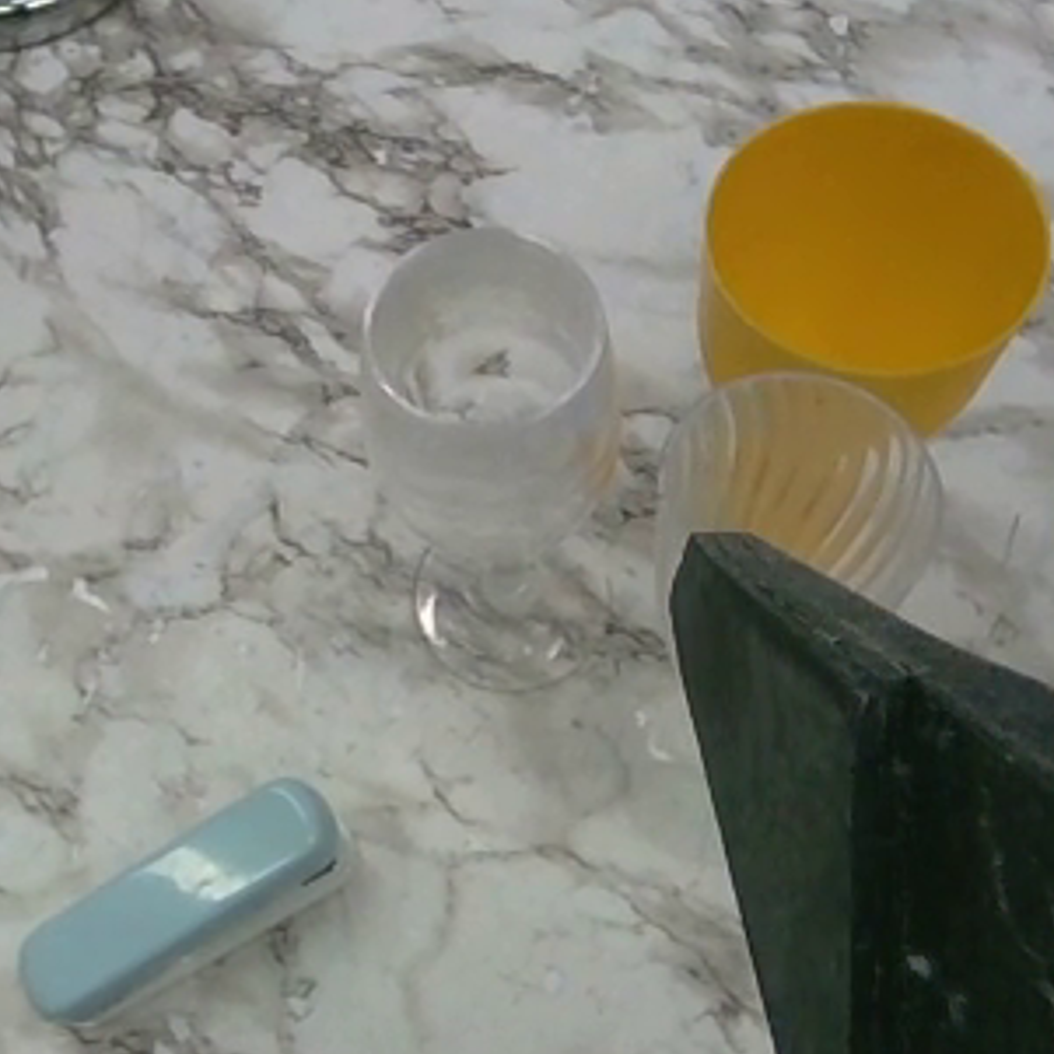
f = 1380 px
Operator: Which side is the blue case at (271, 852) on compared to the yellow cup in the image, right or left?
Robot: left
Operator: Is the blue case at (271, 852) narrower than 10 mm or not?
Robot: Nope
Operator: Vertically in the frame, which direction is the blue case at (271, 852) from the yellow cup: down or up?
Robot: down
